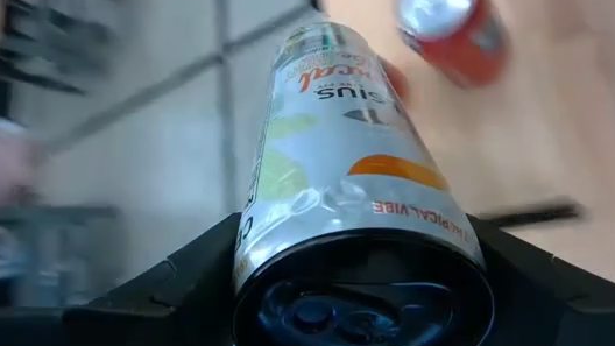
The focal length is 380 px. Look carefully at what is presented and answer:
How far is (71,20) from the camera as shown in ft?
10.95

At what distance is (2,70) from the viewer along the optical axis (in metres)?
3.30

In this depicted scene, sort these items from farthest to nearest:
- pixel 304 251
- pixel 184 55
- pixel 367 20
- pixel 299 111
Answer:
pixel 184 55
pixel 367 20
pixel 299 111
pixel 304 251

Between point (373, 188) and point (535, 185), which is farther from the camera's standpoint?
point (535, 185)

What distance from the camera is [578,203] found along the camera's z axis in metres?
0.41

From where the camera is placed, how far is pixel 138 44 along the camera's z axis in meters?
3.00

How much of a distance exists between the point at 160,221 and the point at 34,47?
72.88 inches

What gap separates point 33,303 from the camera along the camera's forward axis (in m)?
2.38

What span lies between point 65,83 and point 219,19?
7.101 feet

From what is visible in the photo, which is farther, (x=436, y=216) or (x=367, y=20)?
(x=367, y=20)

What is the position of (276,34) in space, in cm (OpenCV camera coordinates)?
(-16.6, -75.2, 203.3)

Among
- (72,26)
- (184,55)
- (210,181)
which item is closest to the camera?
(210,181)

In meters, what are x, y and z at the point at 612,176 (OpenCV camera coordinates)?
(0.330, 0.004, 0.398)

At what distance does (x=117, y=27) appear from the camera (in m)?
3.27

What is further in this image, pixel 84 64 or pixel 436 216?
pixel 84 64

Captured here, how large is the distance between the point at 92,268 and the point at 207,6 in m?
2.15

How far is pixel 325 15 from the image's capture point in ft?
1.56

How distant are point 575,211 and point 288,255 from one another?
0.46m

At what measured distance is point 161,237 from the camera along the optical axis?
96.03 inches

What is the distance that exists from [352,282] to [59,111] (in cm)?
453.9

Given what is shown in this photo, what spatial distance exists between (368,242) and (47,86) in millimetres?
4437

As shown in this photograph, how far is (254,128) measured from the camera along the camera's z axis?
2.04m

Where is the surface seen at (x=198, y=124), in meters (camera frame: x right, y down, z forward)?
(-0.677, -0.305, 2.356)
